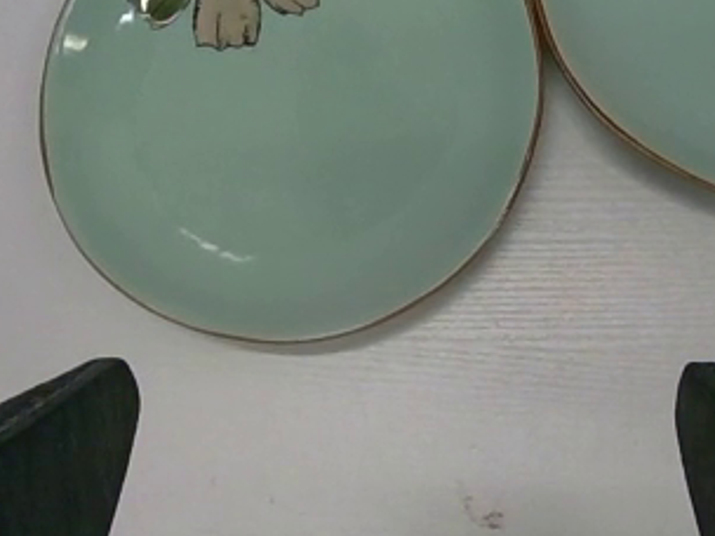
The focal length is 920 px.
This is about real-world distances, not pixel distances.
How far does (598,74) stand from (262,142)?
0.13 meters

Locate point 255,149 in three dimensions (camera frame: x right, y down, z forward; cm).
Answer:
(-4.0, -4.7, 37.2)

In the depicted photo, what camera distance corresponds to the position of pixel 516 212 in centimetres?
35.3

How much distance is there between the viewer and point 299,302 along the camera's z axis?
352 mm

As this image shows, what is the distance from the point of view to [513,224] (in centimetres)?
35.2

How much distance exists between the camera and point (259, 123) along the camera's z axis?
1.225 feet

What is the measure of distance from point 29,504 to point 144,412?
0.26m

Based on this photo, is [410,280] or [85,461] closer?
[85,461]

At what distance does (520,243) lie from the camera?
0.35 m

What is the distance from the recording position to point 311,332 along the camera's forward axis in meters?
0.34

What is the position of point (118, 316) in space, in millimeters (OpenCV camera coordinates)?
(-95, 19, 378)

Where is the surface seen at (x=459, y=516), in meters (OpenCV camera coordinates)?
(0.038, 0.092, 0.340)

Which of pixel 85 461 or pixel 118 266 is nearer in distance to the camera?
pixel 85 461

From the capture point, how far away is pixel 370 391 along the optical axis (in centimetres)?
35.3

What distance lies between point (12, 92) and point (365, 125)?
15.5 centimetres

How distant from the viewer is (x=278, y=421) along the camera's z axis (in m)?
0.36

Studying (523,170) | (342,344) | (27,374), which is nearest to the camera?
(523,170)

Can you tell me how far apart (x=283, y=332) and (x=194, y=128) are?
0.09 meters

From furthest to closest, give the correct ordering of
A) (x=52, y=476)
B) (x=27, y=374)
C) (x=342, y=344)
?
(x=27, y=374) > (x=342, y=344) > (x=52, y=476)

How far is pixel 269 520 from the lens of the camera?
0.35 m

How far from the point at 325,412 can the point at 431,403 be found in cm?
4.1

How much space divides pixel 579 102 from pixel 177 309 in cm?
17.5

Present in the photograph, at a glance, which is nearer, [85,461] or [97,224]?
[85,461]
